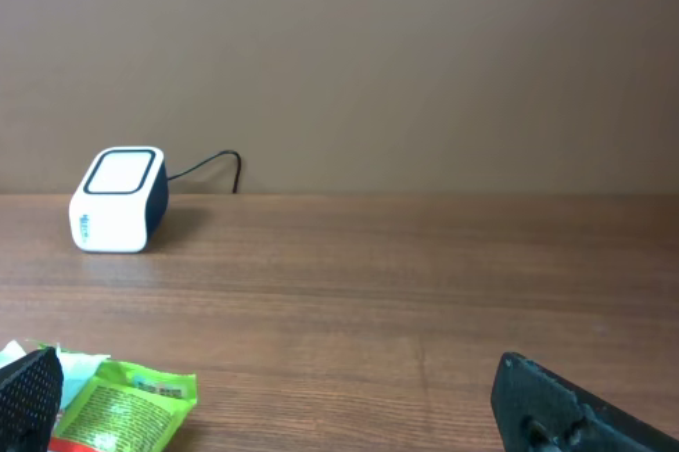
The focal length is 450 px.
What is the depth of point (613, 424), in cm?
6.4
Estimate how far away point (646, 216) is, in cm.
52.5
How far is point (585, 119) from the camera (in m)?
0.550
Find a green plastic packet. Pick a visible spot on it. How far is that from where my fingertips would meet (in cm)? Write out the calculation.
Where the fingertips would meet: pixel (276, 373), depth ≈ 9.5 cm
Green plastic packet: pixel (122, 418), depth ≈ 26.0 cm
Forward = object depth − fingertip depth = 26.0 − 9.5 = 16.5 cm
Right of the fingertips ≈ -9.0 cm
Down from the fingertips ≈ 8.8 cm
Distance = √(forward² + right² + down²) = √(16.5² + (-9.0)² + 8.8²) = 20.8 cm
